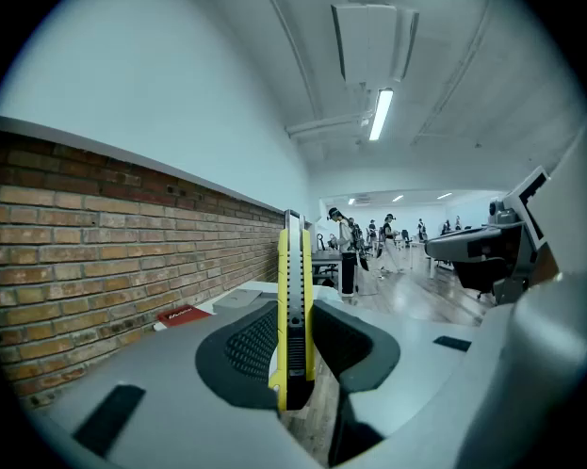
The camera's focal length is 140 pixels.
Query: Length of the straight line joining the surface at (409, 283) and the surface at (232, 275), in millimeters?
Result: 3096 mm
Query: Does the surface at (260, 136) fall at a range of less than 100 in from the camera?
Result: Yep
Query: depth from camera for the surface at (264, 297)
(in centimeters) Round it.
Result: 76 cm
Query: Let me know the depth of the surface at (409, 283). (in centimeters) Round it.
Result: 227 cm
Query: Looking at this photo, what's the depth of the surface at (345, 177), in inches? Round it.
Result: 122 in
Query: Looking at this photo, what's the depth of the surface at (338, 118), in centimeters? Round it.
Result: 164 cm
